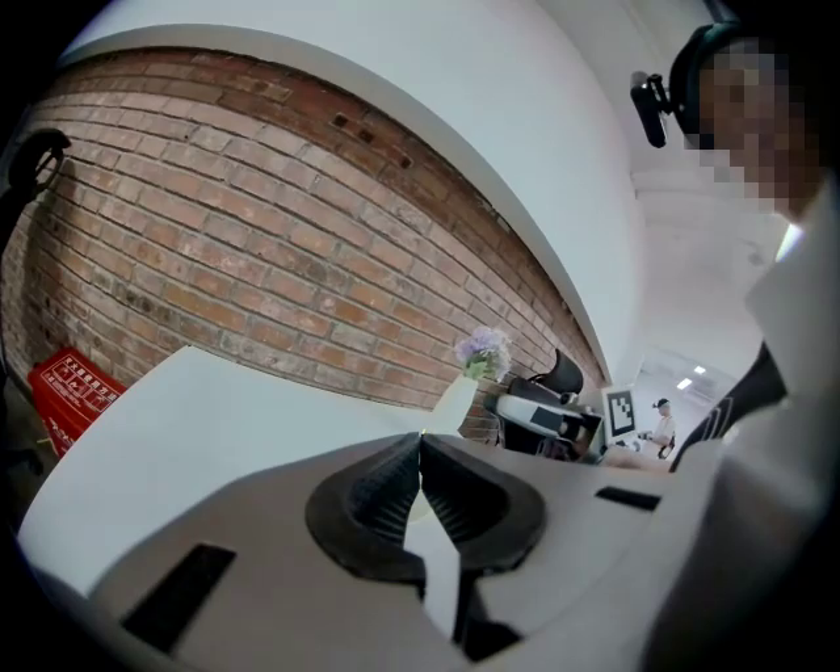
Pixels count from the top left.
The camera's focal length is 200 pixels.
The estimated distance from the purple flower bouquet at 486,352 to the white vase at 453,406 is 15.4 cm.
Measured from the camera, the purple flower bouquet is 39.1 cm away.
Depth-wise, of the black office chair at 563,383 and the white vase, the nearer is the white vase.
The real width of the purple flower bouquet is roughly 11.4 cm.
